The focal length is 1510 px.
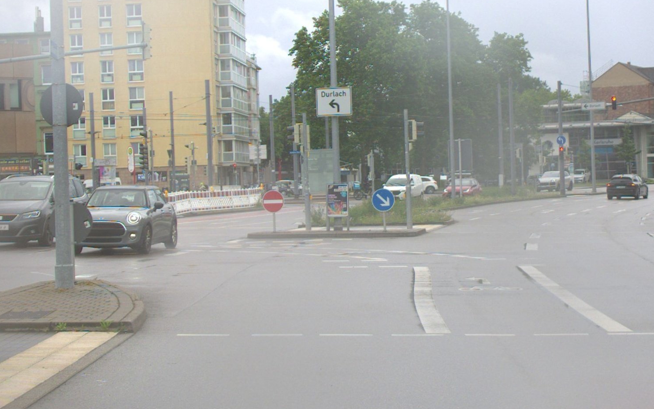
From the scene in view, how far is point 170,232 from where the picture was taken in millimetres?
32505

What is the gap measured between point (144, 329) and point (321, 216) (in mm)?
30094

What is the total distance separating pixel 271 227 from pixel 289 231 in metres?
0.55

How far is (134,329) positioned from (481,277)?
9479 millimetres

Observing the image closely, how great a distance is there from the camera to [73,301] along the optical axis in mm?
17764

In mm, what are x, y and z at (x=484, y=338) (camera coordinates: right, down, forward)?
(1544, 1299, 14790)

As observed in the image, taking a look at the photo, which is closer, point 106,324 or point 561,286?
point 106,324

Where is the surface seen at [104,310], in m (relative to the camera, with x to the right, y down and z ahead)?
(-2.44, 1.16, 16.55)

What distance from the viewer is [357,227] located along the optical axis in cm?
3995

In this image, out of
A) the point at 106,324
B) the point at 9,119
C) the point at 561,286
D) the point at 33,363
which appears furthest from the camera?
the point at 9,119

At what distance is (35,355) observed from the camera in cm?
1321

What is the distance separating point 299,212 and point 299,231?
0.85 metres

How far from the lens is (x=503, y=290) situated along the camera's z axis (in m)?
20.9

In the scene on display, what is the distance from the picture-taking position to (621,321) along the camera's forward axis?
53.9 ft

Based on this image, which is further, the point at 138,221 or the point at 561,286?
the point at 138,221

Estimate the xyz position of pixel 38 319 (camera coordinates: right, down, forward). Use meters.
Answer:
(-2.99, 1.19, 15.62)

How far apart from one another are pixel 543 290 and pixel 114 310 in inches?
263

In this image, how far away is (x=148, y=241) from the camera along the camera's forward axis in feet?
105

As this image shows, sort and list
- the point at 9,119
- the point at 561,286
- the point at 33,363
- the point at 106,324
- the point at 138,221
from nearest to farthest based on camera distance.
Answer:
the point at 33,363 < the point at 106,324 < the point at 561,286 < the point at 138,221 < the point at 9,119

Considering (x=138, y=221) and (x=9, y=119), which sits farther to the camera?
(x=9, y=119)

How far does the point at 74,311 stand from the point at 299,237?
23.7 metres

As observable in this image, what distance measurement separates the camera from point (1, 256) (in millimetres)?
30058

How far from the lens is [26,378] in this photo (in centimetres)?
1171
